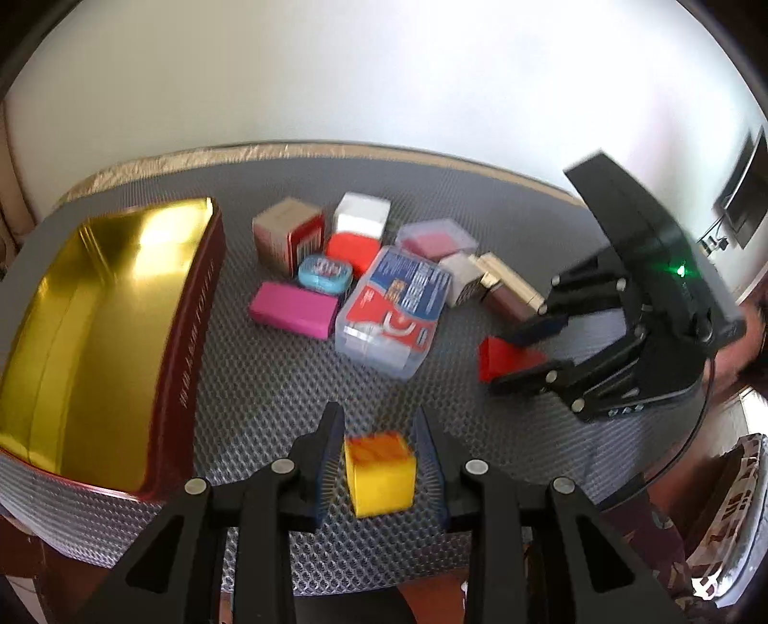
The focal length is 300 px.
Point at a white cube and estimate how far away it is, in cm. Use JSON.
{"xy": [361, 215], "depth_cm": 26.2}
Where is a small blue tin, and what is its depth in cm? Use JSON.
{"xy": [321, 274], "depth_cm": 22.4}
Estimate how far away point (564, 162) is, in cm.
49.5
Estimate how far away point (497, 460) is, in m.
0.185
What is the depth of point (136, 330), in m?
0.192
